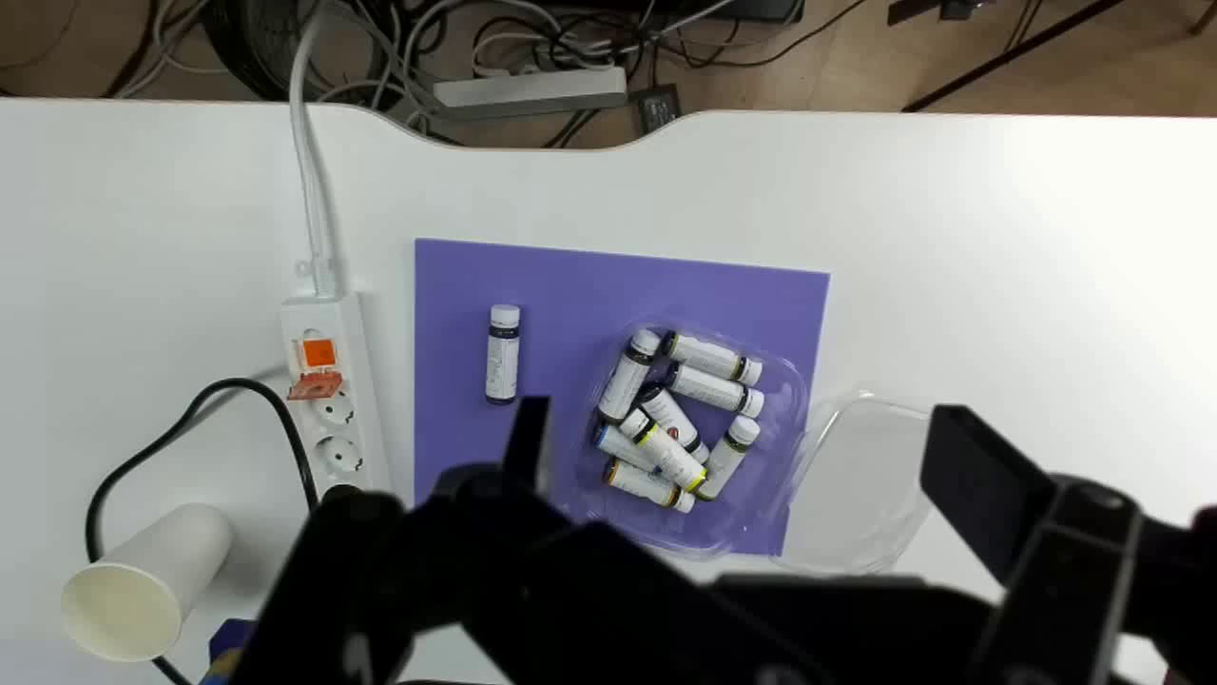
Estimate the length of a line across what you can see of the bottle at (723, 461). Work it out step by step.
Actual size ≈ 8.0 cm
Opposite edges: (700, 498), (750, 419)
Size in pixels = √((750 - 700)² + (498 - 419)²) = 93 px
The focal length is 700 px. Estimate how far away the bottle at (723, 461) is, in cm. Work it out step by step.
Distance from the camera = focal length × actual size / size in pixels = 700 × 8.0 / 93 = 60.2 cm
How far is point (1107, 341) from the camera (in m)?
0.57
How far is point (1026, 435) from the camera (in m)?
0.60
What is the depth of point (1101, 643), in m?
0.08
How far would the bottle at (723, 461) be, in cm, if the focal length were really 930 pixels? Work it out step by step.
Distance from the camera = focal length × actual size / size in pixels = 930 × 8.0 / 93 = 80.0 cm
